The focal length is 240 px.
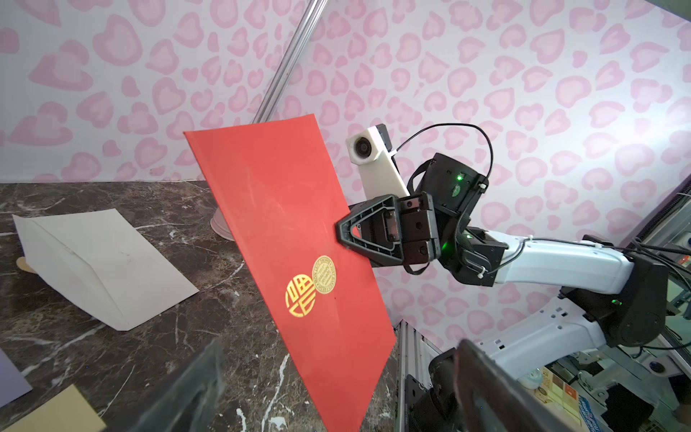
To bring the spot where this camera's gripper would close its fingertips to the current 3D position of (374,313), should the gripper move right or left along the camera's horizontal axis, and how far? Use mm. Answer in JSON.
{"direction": "right", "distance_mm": 33}

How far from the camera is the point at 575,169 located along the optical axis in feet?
2.021

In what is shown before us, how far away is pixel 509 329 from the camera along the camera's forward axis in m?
0.420

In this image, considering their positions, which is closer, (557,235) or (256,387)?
(256,387)

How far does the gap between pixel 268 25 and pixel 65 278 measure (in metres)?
0.634

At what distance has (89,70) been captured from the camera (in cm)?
38.6

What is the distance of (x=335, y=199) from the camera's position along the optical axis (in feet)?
0.669

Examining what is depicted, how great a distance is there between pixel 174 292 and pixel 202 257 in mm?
103

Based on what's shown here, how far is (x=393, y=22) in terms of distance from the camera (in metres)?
0.667

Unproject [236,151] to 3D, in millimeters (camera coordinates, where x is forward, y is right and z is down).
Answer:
(137, -57, -34)

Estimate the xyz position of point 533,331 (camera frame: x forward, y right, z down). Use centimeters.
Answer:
(39.3, 31.8, 17.6)

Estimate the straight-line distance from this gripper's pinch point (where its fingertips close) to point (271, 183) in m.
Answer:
0.099

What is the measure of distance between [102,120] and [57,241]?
0.224 metres

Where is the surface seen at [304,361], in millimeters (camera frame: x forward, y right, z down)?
(152, -21, 86)

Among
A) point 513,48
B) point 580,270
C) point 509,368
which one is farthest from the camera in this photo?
point 513,48

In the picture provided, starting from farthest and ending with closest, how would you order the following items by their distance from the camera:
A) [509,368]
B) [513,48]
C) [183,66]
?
[513,48]
[183,66]
[509,368]

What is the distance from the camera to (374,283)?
227mm

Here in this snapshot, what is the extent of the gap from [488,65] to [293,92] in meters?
0.554

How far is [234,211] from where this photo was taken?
0.130 meters

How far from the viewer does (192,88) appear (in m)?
0.548

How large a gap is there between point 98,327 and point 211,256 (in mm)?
210

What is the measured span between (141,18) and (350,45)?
19.53 inches

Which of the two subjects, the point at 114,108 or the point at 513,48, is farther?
the point at 513,48

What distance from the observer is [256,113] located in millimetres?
777

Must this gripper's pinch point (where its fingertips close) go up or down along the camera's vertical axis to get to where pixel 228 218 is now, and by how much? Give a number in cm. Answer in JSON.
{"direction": "up", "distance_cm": 4.9}

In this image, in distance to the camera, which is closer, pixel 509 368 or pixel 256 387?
pixel 256 387

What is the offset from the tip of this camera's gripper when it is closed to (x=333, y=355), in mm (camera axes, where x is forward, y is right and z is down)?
(80, -3, 45)
